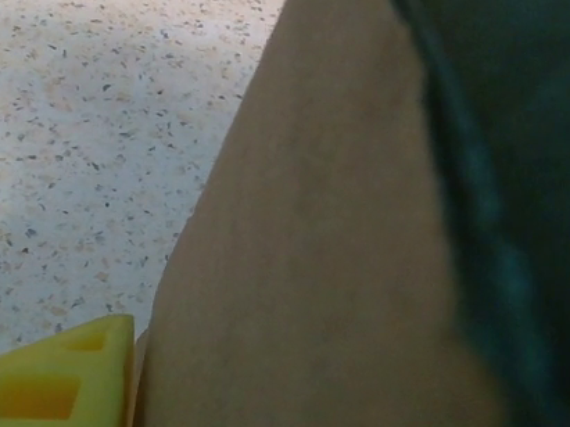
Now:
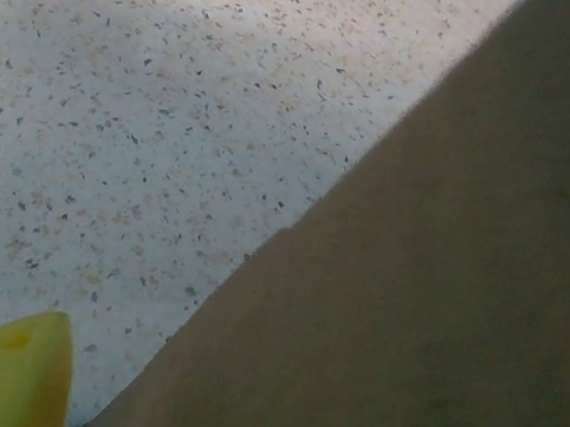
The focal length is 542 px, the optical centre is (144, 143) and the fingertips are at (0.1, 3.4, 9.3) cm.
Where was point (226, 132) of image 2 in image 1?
[191, 148]
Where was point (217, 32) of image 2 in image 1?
[177, 50]
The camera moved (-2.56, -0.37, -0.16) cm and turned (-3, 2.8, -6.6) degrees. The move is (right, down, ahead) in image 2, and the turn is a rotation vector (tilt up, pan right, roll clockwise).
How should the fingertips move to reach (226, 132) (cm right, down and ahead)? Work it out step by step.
Match in image 1: (191, 148)
Lens distortion: small
Corrected for the turn = (191, 148) rotated by (3, -2.8, 6.6) degrees = (165, 124)
Shift in x = 165 - 226 = -61 px
Pixels from centre = 165 - 144 = 21 px
Depth = (focal length * move right - pixels from centre * move ahead) / shift = (542 * (-2.56) - 21 * (-0.16)) / (-61) = (-1387.52 - (-3.36)) / (-61) = -1384.16 / (-61) = 22.7 cm
Right of the camera = (x - centre x) * depth / focal length = (226 - 144) * 22.7 / 542 = 3.4 cm
Down from the camera = (y - centre y) * depth / focal length = (132 - 143) * 22.7 / 542 = -0.5 cm
Offset = (right, down, depth) - fingertips = (3.4, -0.5, 22.7) - (0.1, 3.4, 9.3) = (3.3, -3.9, 13.4) cm
If I closed now, would that point be between the fingertips? no
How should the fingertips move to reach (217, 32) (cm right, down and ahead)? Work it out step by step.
Match in image 1: (177, 50)
Lens distortion: small
Corrected for the turn = (177, 50) rotated by (3, -2.8, 6.6) degrees = (163, 24)
Shift in x = 163 - 217 = -54 px
Pixels from centre = 163 - 144 = 19 px
Depth = (focal length * move right - pixels from centre * move ahead) / shift = (542 * (-2.56) - 19 * (-0.16)) / (-54) = (-1387.52 - (-3.04)) / (-54) = -1384.48 / (-54) = 25.6 cm
Right of the camera = (x - centre x) * depth / focal length = (217 - 144) * 25.6 / 542 = 3.4 cm
Down from the camera = (y - centre y) * depth / focal length = (32 - 143) * 25.6 / 542 = -5.2 cm
Offset = (right, down, depth) - fingertips = (3.4, -5.2, 25.6) - (0.1, 3.4, 9.3) = (3.3, -8.6, 16.3) cm
If I closed now, would that point be between the fingertips? no
